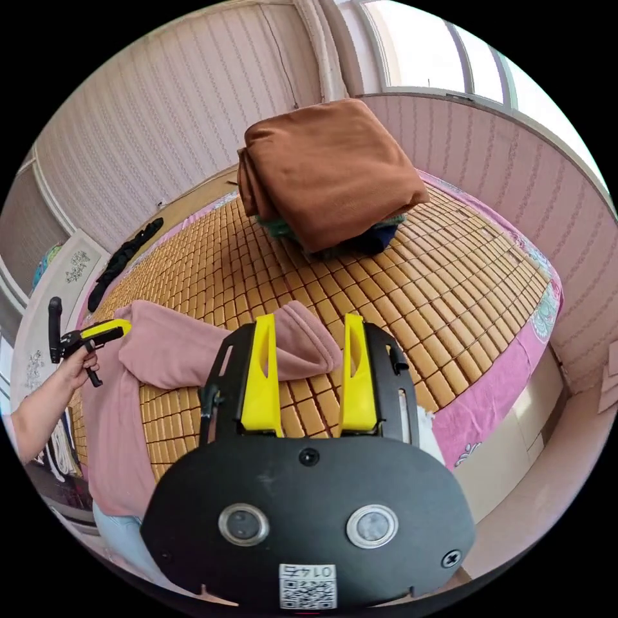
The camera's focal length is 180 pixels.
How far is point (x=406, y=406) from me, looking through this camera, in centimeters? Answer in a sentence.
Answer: That's 6.2 cm.
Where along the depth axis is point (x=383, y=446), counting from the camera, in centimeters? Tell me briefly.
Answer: Roughly 4.5 cm.
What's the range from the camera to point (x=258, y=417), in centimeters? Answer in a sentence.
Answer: The depth is 6.0 cm.
